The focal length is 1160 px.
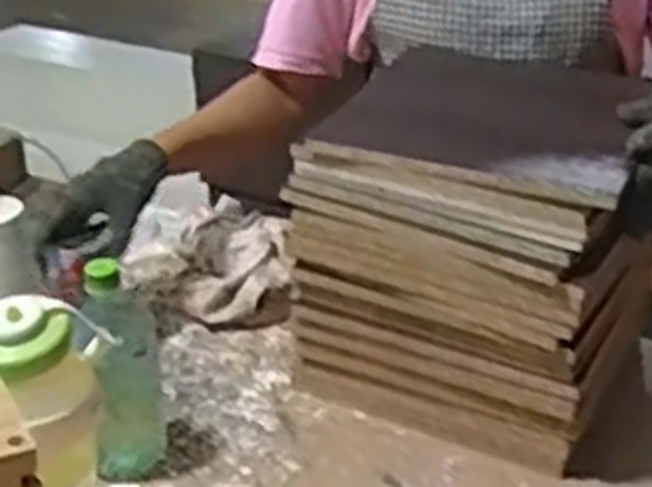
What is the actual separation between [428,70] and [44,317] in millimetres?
622

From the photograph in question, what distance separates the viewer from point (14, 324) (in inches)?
31.49

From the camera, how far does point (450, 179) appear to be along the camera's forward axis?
103.0 cm

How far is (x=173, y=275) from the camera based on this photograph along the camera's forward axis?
1369 millimetres

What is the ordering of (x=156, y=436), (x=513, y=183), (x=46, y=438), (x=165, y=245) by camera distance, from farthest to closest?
(x=165, y=245)
(x=156, y=436)
(x=513, y=183)
(x=46, y=438)

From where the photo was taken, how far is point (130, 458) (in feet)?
3.55

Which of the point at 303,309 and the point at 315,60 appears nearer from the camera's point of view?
the point at 303,309

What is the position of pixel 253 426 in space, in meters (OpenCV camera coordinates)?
(-0.071, 0.177, 1.154)

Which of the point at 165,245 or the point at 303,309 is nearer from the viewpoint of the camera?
the point at 303,309

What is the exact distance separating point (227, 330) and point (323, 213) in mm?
237

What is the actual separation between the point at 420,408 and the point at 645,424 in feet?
0.78

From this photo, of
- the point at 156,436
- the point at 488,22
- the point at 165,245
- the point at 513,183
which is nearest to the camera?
the point at 513,183

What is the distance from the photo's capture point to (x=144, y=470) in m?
1.09

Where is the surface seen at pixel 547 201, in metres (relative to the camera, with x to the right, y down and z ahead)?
(0.186, -0.036, 0.990)

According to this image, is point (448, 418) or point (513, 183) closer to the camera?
point (513, 183)

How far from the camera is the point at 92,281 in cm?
100.6

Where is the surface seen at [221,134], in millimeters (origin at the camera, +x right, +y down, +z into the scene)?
(-122, -128, 1352)

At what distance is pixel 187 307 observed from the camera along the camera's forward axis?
130.2 centimetres

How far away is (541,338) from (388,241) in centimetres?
16.8

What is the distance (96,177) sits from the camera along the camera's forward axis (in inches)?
48.20

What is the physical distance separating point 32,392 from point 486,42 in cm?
69.7

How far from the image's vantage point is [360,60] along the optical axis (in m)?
1.39

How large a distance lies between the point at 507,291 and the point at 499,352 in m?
0.06
